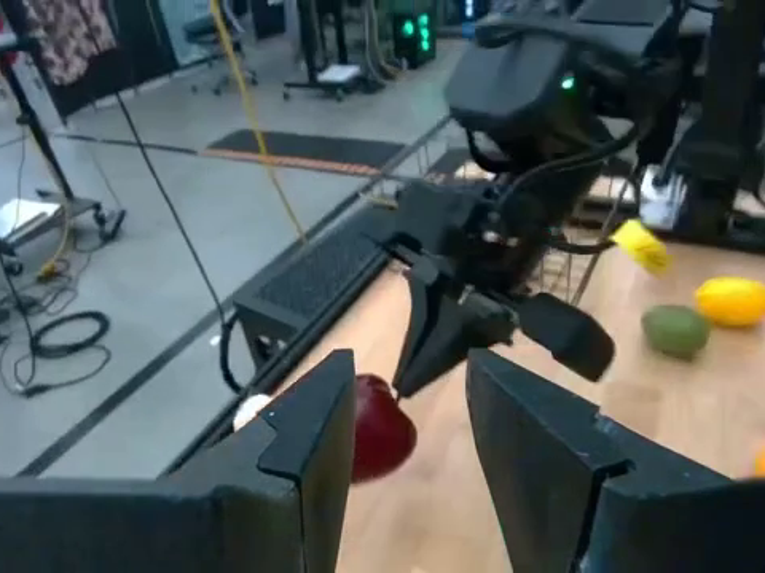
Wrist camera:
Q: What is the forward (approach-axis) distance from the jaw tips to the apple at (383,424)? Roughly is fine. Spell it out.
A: sixteen centimetres
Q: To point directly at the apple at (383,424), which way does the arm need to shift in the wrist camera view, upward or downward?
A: down
